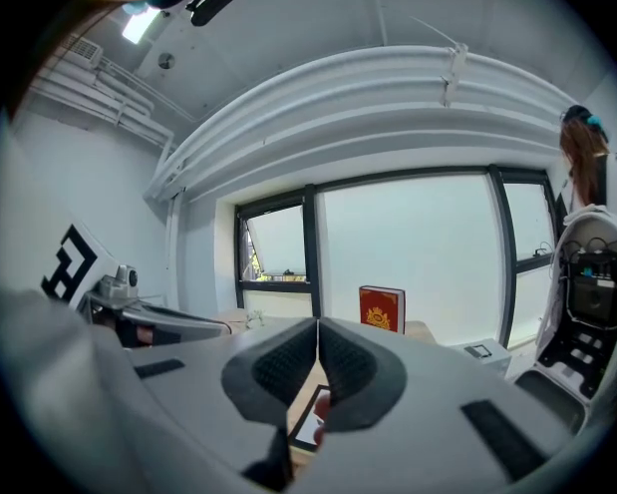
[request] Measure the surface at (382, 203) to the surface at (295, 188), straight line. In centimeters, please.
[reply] 77.3 centimeters
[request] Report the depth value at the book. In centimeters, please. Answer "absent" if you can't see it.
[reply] 43.8 centimeters
